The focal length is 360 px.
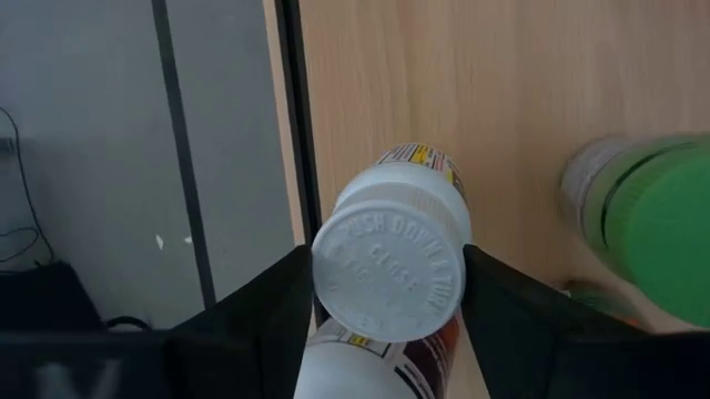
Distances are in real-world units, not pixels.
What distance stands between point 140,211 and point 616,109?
1.674 m

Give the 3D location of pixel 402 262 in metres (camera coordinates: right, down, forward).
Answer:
(0.011, 0.015, 0.093)

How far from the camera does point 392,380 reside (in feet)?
0.387

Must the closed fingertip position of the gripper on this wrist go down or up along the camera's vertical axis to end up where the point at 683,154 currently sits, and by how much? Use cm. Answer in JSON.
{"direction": "up", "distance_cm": 3.0}

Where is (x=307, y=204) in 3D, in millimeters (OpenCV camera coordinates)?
(-35, 1, 250)

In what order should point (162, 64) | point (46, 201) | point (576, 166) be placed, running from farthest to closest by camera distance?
1. point (46, 201)
2. point (162, 64)
3. point (576, 166)

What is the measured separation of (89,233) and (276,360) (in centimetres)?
197.1

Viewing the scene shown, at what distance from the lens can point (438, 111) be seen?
0.614 ft

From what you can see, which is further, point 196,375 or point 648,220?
point 648,220

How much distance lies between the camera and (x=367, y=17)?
0.193m

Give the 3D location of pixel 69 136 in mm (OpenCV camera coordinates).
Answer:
(-1271, -292, 1566)

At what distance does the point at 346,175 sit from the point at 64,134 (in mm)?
1897

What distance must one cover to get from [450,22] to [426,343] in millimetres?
152

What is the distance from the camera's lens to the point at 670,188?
0.079 metres

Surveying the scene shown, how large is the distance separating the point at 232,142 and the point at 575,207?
1270mm

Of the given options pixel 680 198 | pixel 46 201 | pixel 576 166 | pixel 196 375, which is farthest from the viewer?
pixel 46 201

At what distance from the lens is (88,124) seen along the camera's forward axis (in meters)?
1.511

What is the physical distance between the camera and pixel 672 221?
0.263 ft

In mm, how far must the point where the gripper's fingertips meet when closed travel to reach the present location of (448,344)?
79

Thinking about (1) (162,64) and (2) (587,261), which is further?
(1) (162,64)

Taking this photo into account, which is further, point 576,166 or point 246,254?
point 246,254

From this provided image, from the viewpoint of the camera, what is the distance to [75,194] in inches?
63.48

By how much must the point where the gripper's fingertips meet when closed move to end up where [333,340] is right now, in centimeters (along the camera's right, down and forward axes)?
(-1.9, 3.1, 2.2)

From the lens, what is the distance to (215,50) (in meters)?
1.232

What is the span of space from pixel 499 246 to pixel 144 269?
1.695 metres

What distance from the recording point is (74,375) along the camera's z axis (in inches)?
1.34

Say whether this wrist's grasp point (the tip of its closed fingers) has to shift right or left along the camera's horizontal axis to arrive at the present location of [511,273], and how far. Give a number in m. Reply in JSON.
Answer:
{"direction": "right", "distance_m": 0.027}
